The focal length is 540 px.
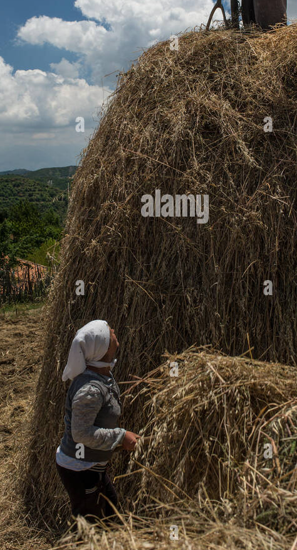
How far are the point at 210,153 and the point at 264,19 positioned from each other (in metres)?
1.83

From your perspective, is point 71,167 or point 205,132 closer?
point 205,132

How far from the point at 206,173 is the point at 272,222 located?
613 mm

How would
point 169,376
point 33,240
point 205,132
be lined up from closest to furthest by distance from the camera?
point 169,376
point 205,132
point 33,240

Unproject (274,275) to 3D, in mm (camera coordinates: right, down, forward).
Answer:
(900, 1, 3797)

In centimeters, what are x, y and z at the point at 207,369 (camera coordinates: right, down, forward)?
(36, 56, 325)

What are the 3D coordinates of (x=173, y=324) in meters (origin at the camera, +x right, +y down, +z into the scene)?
(0.19, 0.35, 3.91)

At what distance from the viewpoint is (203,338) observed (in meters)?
3.78

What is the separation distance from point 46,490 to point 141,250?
208 centimetres

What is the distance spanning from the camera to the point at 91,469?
345cm

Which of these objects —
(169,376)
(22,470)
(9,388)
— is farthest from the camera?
(9,388)

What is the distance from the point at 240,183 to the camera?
392 cm

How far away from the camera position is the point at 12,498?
15.9 ft

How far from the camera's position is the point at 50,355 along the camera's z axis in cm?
458

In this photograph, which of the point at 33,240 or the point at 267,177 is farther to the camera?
the point at 33,240

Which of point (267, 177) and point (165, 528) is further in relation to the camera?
point (267, 177)

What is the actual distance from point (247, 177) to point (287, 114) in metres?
0.64

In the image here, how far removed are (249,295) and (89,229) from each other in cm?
142

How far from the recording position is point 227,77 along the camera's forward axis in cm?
430

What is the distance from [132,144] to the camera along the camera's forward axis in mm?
4309

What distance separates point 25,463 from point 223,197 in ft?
9.43

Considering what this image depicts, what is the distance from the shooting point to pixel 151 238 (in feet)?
13.3

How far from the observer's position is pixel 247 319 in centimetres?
377
